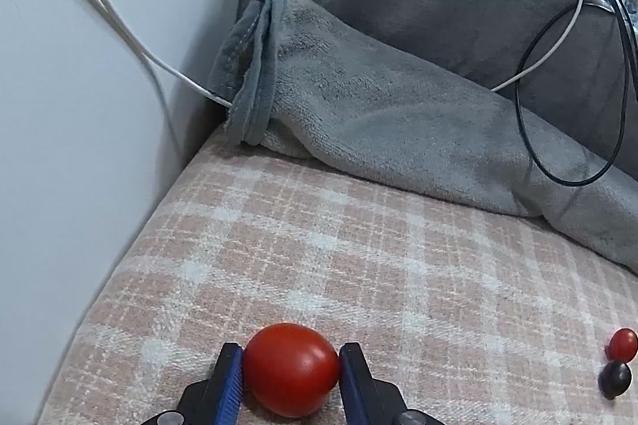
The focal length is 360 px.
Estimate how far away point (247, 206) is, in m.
0.184
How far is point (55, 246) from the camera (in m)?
0.109
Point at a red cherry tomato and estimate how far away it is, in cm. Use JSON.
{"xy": [290, 363], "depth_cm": 10.3}
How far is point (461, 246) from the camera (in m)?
0.198
